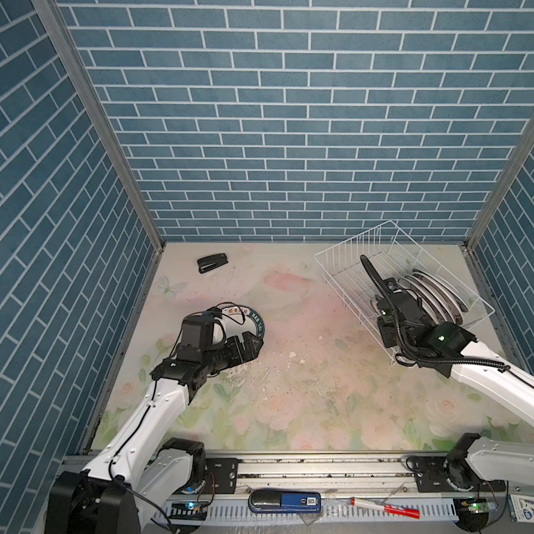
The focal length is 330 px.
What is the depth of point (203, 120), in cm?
91.3
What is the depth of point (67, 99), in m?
0.794
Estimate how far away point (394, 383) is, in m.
0.896
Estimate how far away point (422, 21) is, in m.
0.739
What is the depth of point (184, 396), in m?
0.567
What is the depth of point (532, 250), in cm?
94.5
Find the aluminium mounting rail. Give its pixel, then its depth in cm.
(310, 490), 74.5 cm
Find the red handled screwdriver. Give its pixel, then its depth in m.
(392, 510), 0.706 m
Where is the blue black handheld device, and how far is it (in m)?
(262, 500), 0.671 m
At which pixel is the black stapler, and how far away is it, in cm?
(205, 264), 113.0 cm
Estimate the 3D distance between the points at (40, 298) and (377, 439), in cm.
83.5
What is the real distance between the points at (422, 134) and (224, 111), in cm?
56.5
